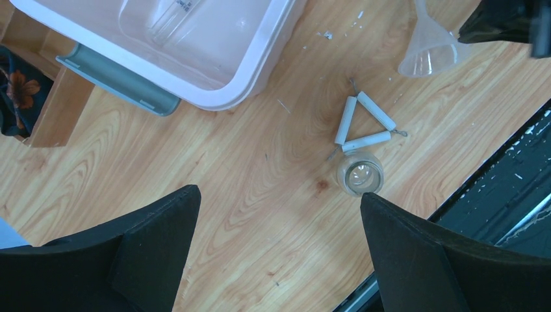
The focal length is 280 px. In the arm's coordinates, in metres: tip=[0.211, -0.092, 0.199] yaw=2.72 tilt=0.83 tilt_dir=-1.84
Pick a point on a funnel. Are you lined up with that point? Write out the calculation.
Funnel: at (435, 53)
Where the gripper would land if lowered straight down: (306, 165)
Gap right in the image ≈ 0.137 m
Gap up in the image ≈ 0.128 m
Image right, in the arm's axes = (cos(yaw), sin(yaw)) = (cos(2.72), sin(2.72)) = (-0.912, 0.409)
Image up, in the arm's axes = (-sin(yaw), cos(yaw)) = (-0.409, -0.912)
Move = gap right × image right + gap up × image up = 0.137 × (-0.912, 0.409) + 0.128 × (-0.409, -0.912) = (-0.177, -0.061) m
Target = tip + move = (0.211, -0.092) + (-0.177, -0.061) = (0.034, -0.153) m
Distance to move = √((-0.177)² + (-0.061)²) = 0.187 m
Lined up (within 0.02 m)? 0.187 ≥ 0.02, so no
